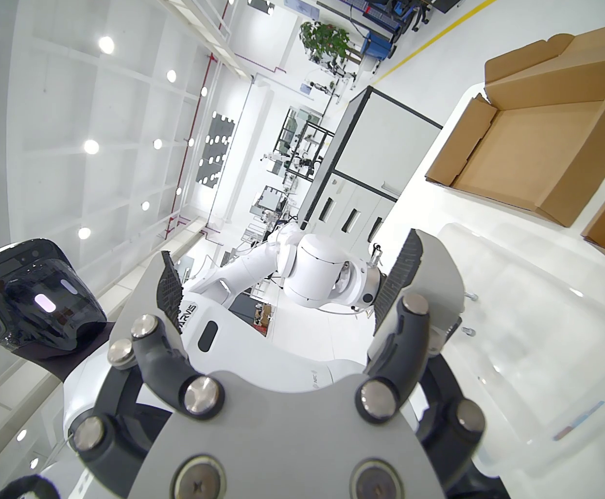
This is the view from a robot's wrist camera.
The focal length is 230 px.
- Compute the norm of the vector from pixel (404, 34) to pixel (538, 108). Answer in inches.
- 219.6 inches
- Find the real distance, not the image one, between pixel (430, 197) and pixel (499, 231). Answer in inches.
- 10.3 inches
- What's the depth of pixel (250, 46) in this frame in inches?
- 191.8 inches
- I want the depth gap: how far behind pixel (488, 433) is pixel (499, 231) in inches?
- 4.0 inches
- Measure the straight-line distance from pixel (250, 46) to pixel (488, 433). Answer in inches.
- 266.5 inches
- How far off is pixel (538, 108) from whoever took this picture in inches?
- 16.3 inches
- Distance of pixel (404, 34) from the lens in inches?
- 163.7 inches
